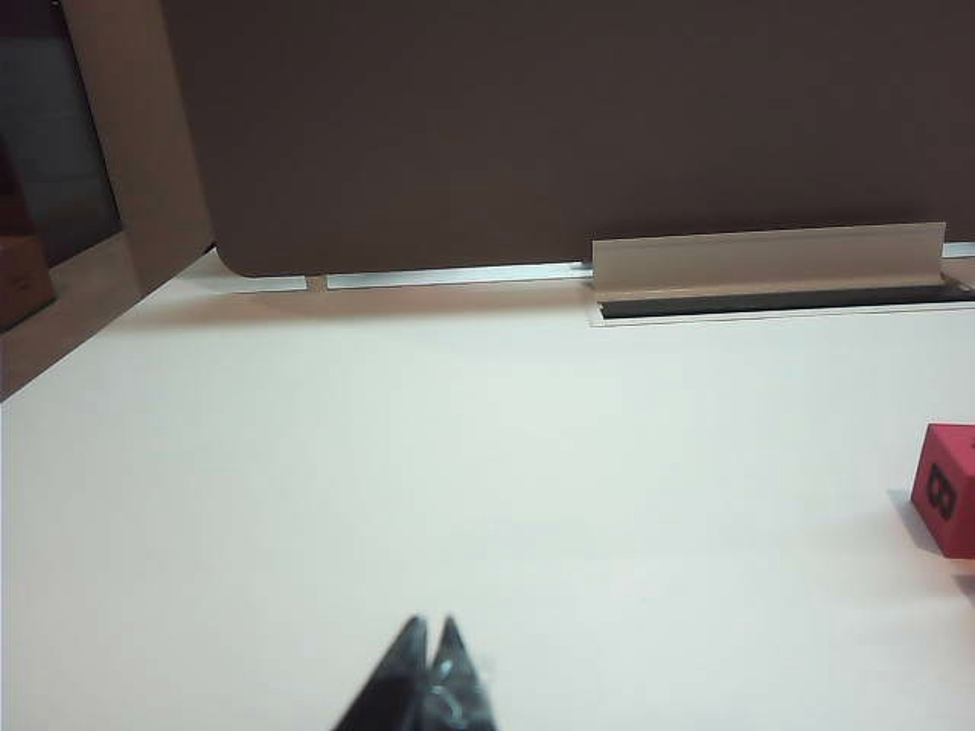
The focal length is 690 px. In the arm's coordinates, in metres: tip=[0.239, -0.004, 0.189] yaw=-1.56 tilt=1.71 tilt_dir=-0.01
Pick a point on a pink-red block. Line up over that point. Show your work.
Pink-red block: pixel (951, 486)
Going straight down, the gripper lands: below the image
Error right in the image: about 0.224 m
Error up in the image: about 0.227 m
Image right, in the arm's axes = (cos(yaw), sin(yaw)) = (cos(-1.56), sin(-1.56)) = (0.011, -1.000)
Image up, in the arm's axes = (-sin(yaw), cos(yaw)) = (1.000, 0.011)
Move = error right * image right + error up * image up = 0.224 * (0.011, -1.000) + 0.227 * (1.000, 0.011) = (0.229, -0.222) m
Target = tip + move = (0.239, -0.004) + (0.229, -0.222) = (0.468, -0.226) m
Length of the move = sqrt(0.229^2 + (-0.222)^2) = 0.319 m
Lined up before moving (within 0.02 m)? 0.319 >= 0.02, so no
